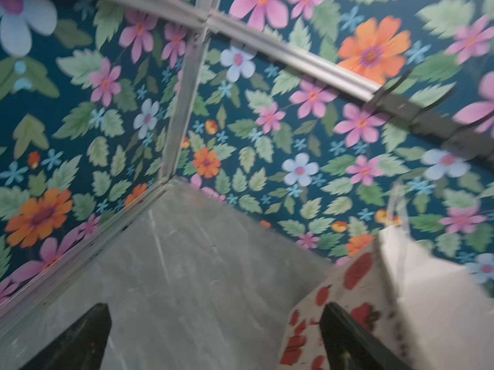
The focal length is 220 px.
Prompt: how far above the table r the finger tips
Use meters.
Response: Around 0.289 m

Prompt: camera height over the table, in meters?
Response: Around 0.381 m

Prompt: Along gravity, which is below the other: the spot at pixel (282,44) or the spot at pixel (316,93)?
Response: The spot at pixel (316,93)

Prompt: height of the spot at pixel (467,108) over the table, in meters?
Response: Around 0.416 m

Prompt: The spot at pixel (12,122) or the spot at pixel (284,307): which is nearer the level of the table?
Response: The spot at pixel (284,307)

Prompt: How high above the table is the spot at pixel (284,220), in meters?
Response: Around 0.016 m

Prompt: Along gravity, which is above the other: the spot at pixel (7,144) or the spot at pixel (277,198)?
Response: The spot at pixel (7,144)

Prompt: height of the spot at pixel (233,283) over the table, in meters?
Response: Around 0.000 m

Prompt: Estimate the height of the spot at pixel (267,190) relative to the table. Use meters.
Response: Around 0.073 m

